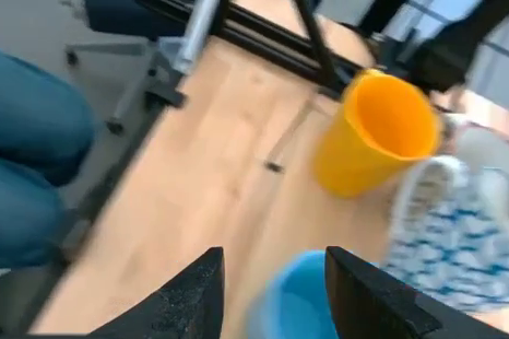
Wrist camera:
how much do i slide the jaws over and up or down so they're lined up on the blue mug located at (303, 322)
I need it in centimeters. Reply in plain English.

Go 3.9 centimeters to the right and 14.4 centimeters down.

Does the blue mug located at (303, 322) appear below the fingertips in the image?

Yes.

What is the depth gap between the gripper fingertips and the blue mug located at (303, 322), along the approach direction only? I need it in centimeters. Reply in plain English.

It's 14.7 centimeters.

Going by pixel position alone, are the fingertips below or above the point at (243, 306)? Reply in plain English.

The fingertips appear above the point at (243, 306) in the photo.

